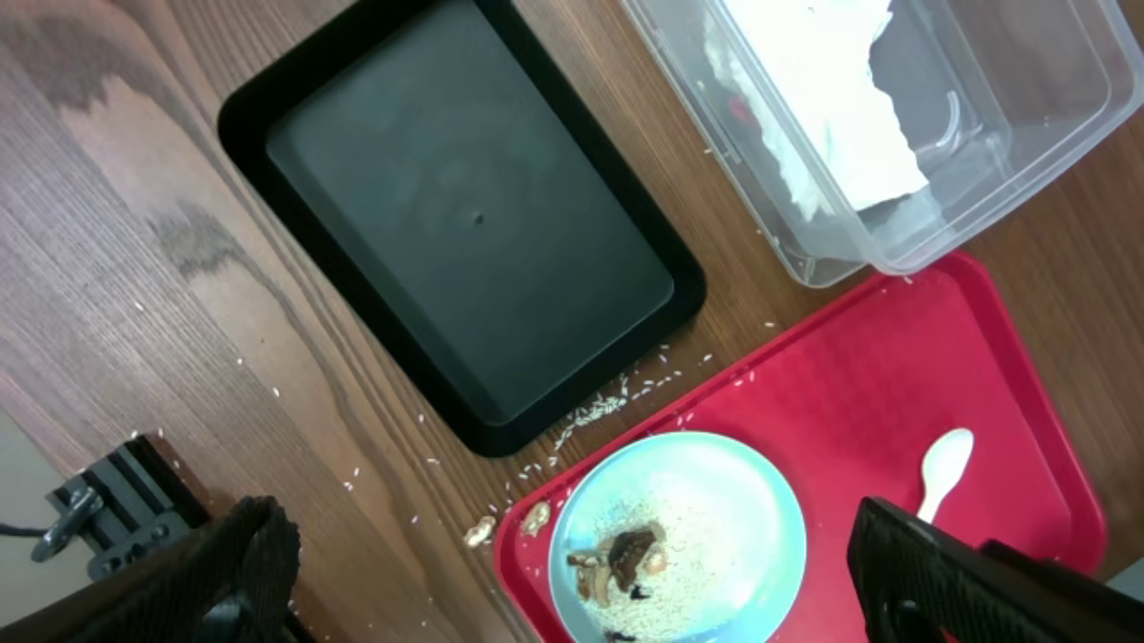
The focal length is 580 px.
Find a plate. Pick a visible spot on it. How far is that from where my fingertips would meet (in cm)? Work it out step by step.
Where the fingertips would meet: pixel (567, 527), depth ~ 9.5 cm
Plate: pixel (717, 509), depth ~ 42.4 cm
Forward = object depth - fingertip depth = 42.4 - 9.5 = 32.9 cm
Right of the fingertips ~ 10.7 cm
Down from the fingertips ~ 10.4 cm
Total distance = sqrt(forward**2 + right**2 + down**2) = sqrt(32.9**2 + 10.7**2 + 10.4**2) = 36.1 cm
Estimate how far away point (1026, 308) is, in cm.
43.7
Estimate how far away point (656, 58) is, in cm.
39.0
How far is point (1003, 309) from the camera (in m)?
0.418
